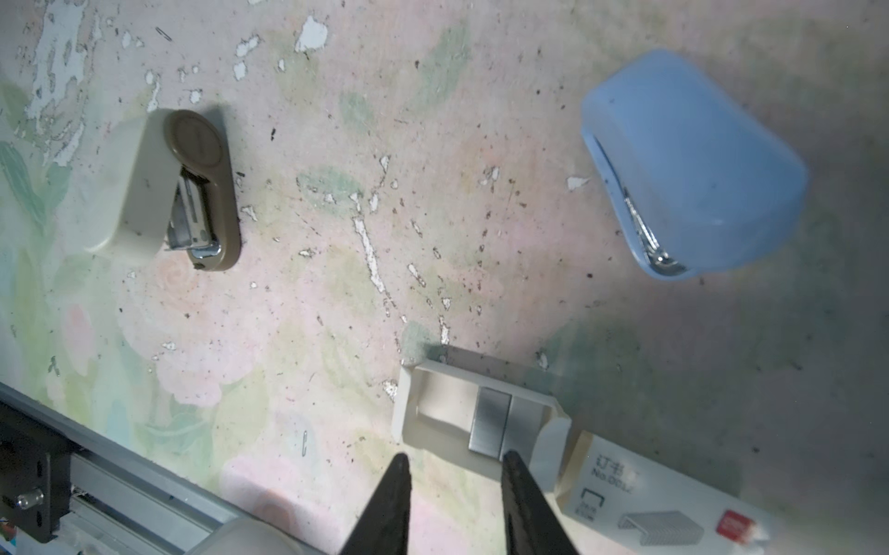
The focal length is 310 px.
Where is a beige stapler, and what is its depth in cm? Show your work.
Position in the image: (165, 191)
Endpoints: (163, 245), (173, 110)
Apparent size = √((173 − 163)² + (245 − 110)²) = 135 px
Physical size ≈ 5.4 cm
Depth = focal length × physical size ÷ apparent size = 310 × 5.4 ÷ 135 = 12.4 cm
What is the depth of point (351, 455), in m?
0.149
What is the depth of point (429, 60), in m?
0.124
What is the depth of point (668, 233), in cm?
7.7
